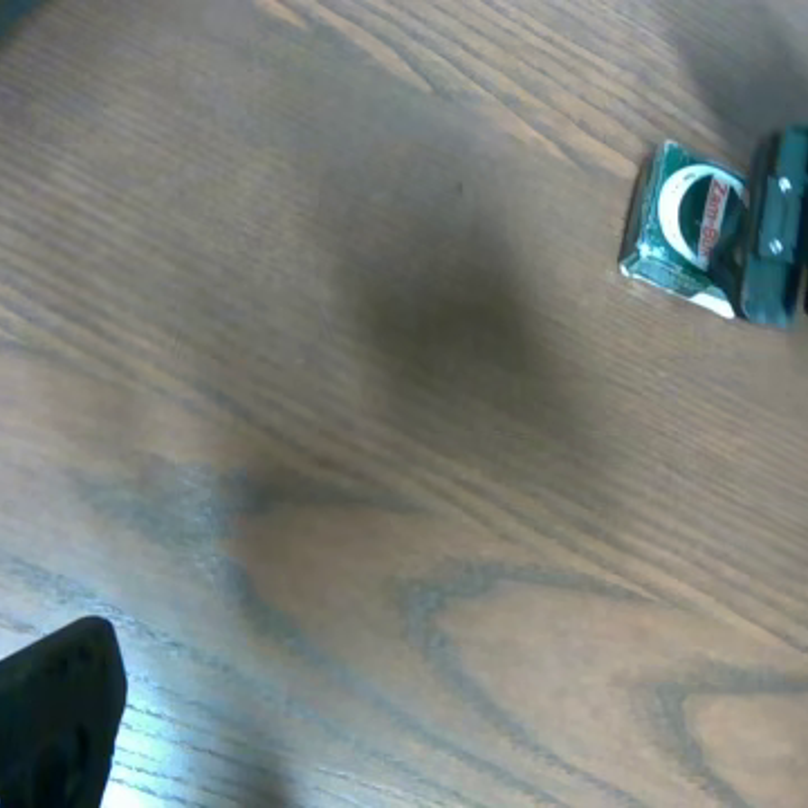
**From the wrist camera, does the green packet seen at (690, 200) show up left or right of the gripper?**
right

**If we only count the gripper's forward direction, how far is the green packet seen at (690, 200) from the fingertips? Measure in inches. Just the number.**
10.0

